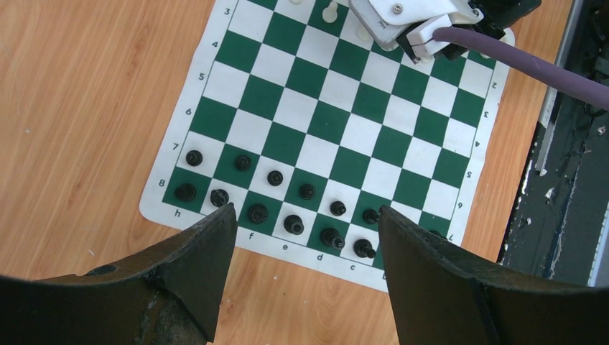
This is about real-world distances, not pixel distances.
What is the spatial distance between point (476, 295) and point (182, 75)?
318 mm

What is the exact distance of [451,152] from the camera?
13.76 inches

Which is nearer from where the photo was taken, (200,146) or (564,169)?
(200,146)

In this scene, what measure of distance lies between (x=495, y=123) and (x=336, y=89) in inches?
7.73

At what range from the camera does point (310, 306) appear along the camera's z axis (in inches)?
12.60

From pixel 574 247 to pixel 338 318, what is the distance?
0.300m

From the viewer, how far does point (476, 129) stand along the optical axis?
357mm

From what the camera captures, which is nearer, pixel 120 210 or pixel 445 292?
pixel 445 292

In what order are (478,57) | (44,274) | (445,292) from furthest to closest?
(478,57) > (44,274) > (445,292)

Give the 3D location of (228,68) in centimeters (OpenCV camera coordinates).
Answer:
(-8.3, -10.8, 31.3)

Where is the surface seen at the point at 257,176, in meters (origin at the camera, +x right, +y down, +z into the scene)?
(-0.053, 0.001, 0.315)

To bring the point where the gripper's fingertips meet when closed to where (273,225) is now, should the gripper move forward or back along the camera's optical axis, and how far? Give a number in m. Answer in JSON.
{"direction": "forward", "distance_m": 0.166}

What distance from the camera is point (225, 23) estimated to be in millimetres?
315

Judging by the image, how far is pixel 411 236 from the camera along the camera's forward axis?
105mm

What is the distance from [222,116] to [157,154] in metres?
0.072

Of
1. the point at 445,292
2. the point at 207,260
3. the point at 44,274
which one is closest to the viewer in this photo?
the point at 445,292

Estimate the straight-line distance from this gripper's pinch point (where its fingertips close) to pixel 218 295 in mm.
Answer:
53

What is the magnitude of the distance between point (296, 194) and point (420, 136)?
0.152 m

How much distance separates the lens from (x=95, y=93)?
0.964 ft

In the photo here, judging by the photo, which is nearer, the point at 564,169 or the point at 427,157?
the point at 427,157

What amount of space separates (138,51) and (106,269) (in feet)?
0.964

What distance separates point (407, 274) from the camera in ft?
0.351

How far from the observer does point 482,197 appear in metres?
0.357

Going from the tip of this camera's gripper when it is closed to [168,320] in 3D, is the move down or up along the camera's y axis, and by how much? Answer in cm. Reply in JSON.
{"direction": "down", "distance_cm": 1.8}

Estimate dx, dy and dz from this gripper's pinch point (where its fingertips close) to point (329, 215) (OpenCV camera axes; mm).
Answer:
(22, 25, 176)

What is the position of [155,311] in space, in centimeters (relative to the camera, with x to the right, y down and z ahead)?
(-3.5, 3.0, 6.9)

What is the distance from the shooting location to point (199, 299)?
0.097 metres
